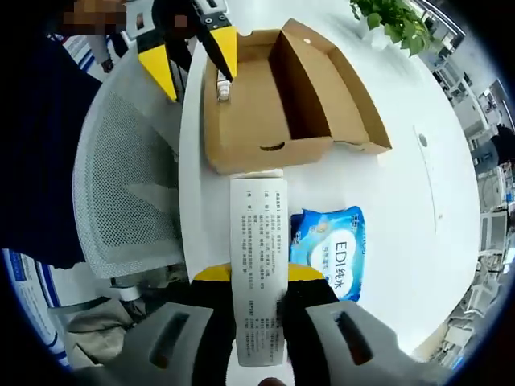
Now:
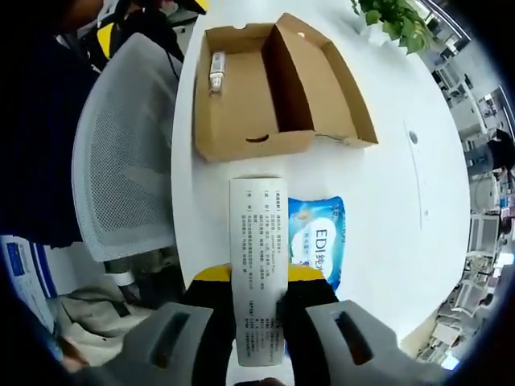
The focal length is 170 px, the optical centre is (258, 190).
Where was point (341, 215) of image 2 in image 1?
[360, 225]
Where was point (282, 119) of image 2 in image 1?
[293, 126]
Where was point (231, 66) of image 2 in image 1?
[238, 74]
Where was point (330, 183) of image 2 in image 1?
[347, 193]
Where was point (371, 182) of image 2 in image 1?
[387, 188]
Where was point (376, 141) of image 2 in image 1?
[389, 146]
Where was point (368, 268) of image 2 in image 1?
[386, 278]
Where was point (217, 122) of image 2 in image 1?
[227, 132]
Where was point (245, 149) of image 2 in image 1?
[258, 159]
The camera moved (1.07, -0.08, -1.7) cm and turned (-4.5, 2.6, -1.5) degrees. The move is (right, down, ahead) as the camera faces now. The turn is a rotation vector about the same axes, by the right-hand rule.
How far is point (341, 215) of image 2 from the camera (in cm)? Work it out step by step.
Same point in image 1: (360, 225)
Lens distortion: too large to triangulate
Depth by eye ~ 24.0 cm
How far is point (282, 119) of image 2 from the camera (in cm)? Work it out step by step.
Same point in image 1: (293, 126)
Lens distortion: small
With the camera's turn undone = (293, 126) rotated by (4.5, -2.6, 1.5) degrees = (288, 112)
Disparity in y = 112 - 119 = -7 px, too small to triangulate
Depth by eye ~ 29.0 cm
